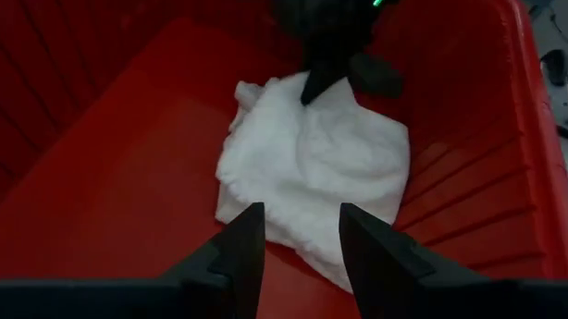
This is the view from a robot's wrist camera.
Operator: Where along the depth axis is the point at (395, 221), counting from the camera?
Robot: Estimated at 308 millimetres.
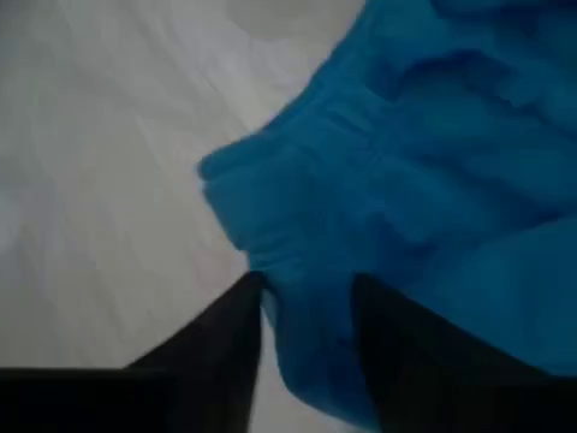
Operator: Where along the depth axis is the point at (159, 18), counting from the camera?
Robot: Estimated at 218 millimetres.
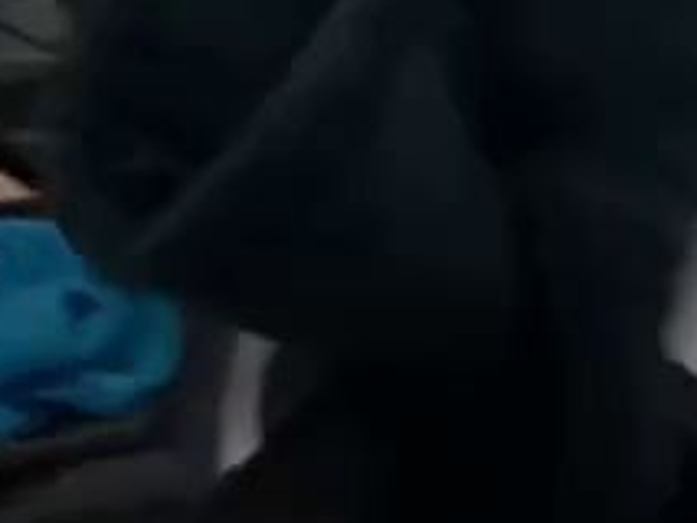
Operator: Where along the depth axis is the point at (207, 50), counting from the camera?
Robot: Estimated at 87 millimetres.
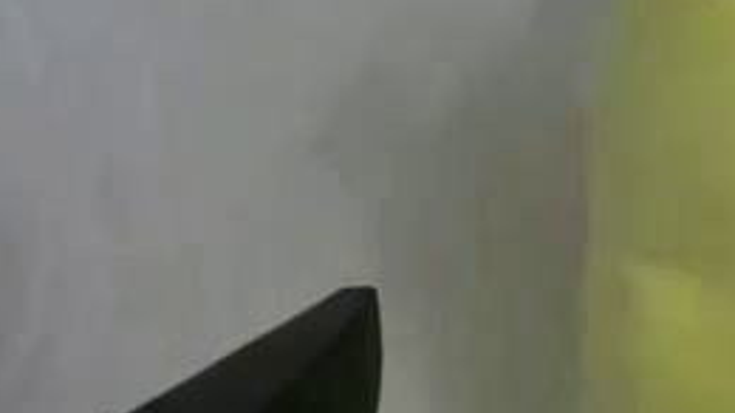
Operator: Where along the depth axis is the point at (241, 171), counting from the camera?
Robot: Estimated at 251 millimetres.
